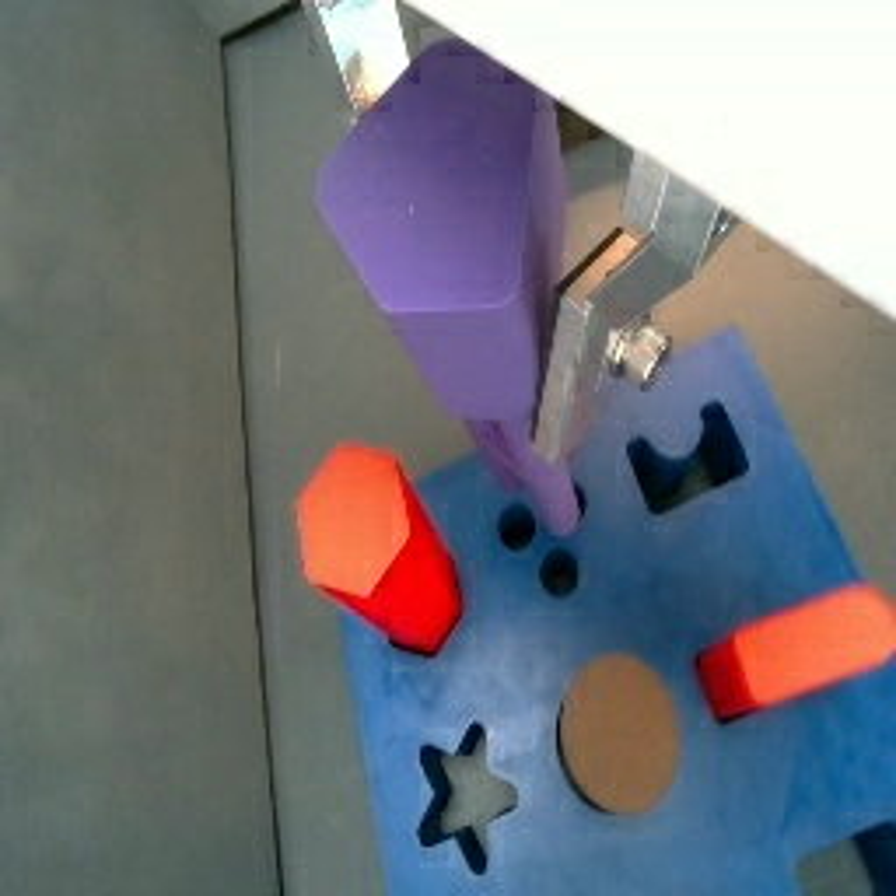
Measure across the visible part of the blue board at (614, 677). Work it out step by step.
True size ≈ 22.6 cm
Edges: (374, 787), (855, 568)
Size in pixels = √((855 - 374)² + (787 - 568)²) = 529 px
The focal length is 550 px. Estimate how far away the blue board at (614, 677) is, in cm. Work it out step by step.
Distance = focal length · true size / size in pixels = 550 · 22.6 / 529 = 23.5 cm
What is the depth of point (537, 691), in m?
0.249
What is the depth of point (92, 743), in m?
0.262
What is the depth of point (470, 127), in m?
0.127
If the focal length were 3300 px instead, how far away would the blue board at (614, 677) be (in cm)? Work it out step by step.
Distance = focal length · true size / size in pixels = 3300 · 22.6 / 529 = 141.0 cm
